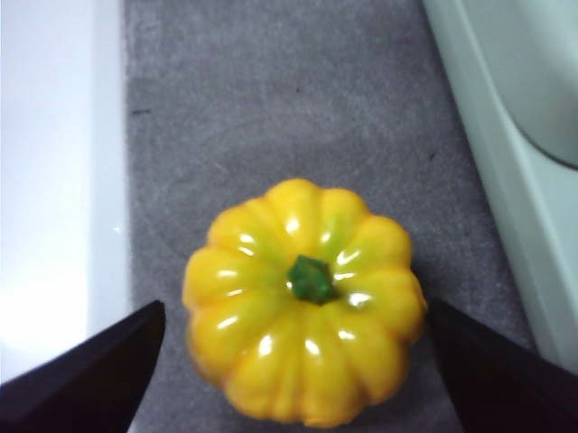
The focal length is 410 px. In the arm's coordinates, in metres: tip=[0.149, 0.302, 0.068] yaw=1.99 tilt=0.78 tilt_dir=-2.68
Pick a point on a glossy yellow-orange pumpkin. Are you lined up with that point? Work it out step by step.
Glossy yellow-orange pumpkin: pixel (303, 301)
Going straight down, the gripper lands at: (299, 312)
Offset right in the image ≈ 0.001 m
Offset up in the image ≈ 0.003 m
Image right, in the arm's axes = (cos(yaw), sin(yaw)) = (cos(1.99), sin(1.99)) = (-0.407, 0.913)
Image up, in the arm's axes = (-sin(yaw), cos(yaw)) = (-0.913, -0.407)
Move = offset right × image right + offset up × image up = 0.001 × (-0.407, 0.913) + 0.003 × (-0.913, -0.407) = (-0.003, 0.000) m
New position = tip + move = (0.149, 0.302) + (-0.003, 0.000) = (0.146, 0.302) m
Length of the move = √((-0.003)² + 0.000²) = 0.003 m
Lined up (within 0.02 m)? 0.003 < 0.02, so yes
